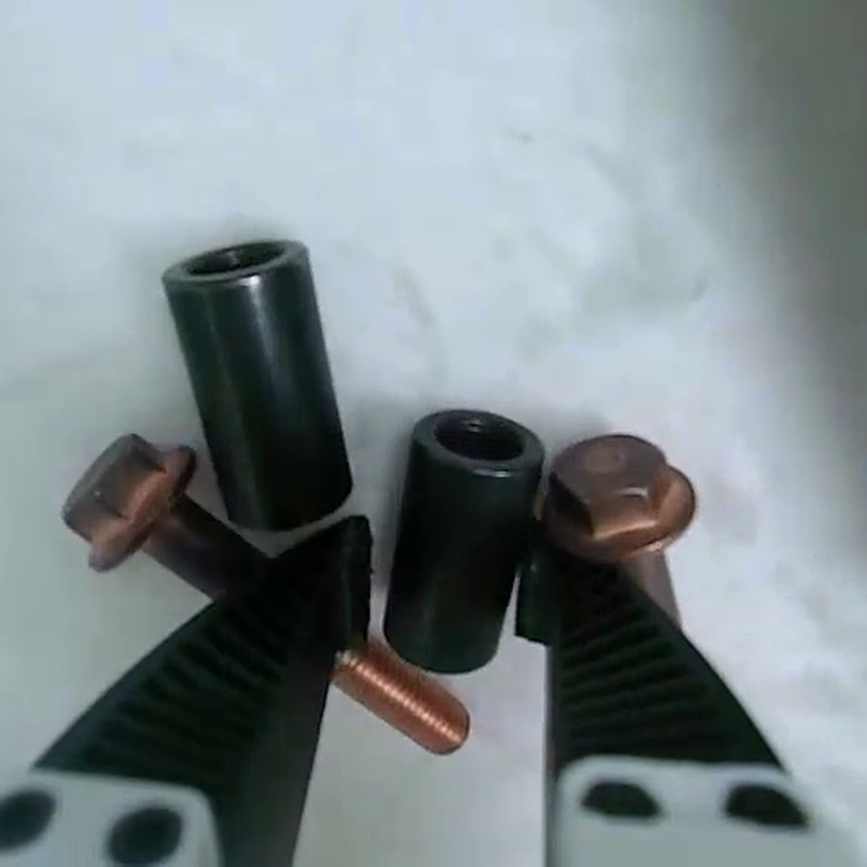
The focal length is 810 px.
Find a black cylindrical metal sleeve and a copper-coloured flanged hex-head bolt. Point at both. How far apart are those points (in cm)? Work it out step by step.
Black cylindrical metal sleeve: pixel (244, 306), depth ≈ 10.3 cm
Copper-coloured flanged hex-head bolt: pixel (618, 504), depth ≈ 11.2 cm
Gap in the image plane ≈ 5.6 cm
Depth gap = 11.2 - 10.3 = 0.9 cm
Total distance = sqrt(gap in the image plane^2 + depth gap^2) = sqrt(5.6^2 + 0.9^2) = 5.7 cm
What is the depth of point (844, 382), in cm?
11.8
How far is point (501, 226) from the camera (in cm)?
11.0
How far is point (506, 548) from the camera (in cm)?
11.9
